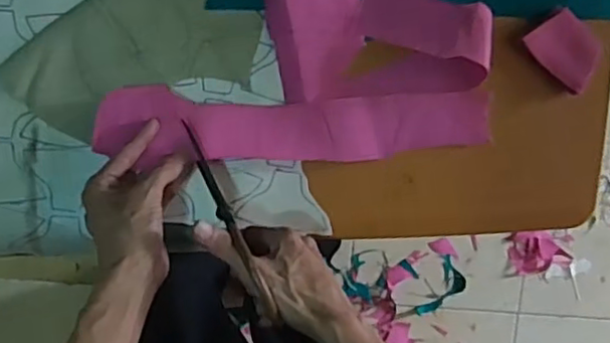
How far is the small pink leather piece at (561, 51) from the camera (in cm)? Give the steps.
Edge pixels: (527, 33), (584, 90)
Real span ≈ 8.1 cm
Span in pixels = √((584 - 527)² + (90 - 33)²) = 81 px
Focal length ≈ 640 px
Depth = focal length × real span / span in pixels = 640 × 8.1 / 81 = 64.0 cm
